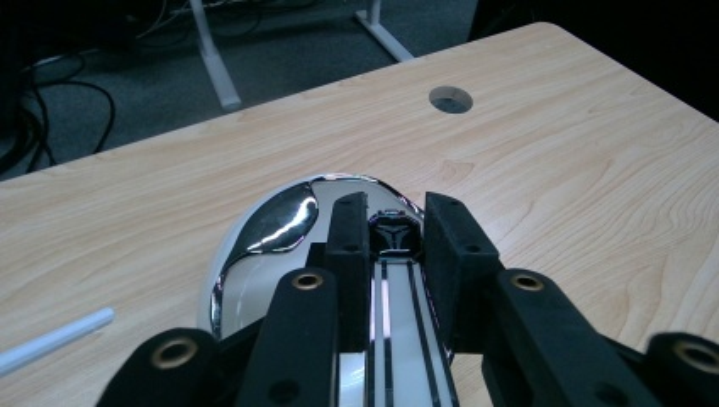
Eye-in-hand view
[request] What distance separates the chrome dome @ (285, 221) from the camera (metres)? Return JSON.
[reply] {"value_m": 0.165}
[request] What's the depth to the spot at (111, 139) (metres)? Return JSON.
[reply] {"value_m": 1.276}
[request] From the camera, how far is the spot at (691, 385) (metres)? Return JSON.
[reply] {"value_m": 0.050}
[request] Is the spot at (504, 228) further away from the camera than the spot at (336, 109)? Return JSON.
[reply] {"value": false}
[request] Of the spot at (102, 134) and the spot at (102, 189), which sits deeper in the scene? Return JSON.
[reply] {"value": "spot at (102, 134)"}
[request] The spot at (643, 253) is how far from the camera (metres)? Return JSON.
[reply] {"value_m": 0.304}
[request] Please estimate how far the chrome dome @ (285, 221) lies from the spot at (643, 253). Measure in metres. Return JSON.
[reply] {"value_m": 0.305}
